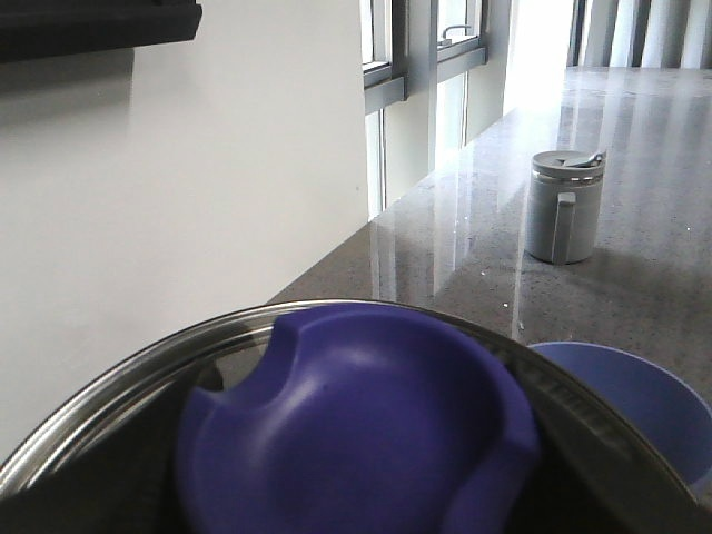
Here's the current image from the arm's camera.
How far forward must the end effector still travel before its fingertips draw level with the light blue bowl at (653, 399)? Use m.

0.25

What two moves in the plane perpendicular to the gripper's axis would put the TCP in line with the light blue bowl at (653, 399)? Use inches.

9 to the right and 7 down

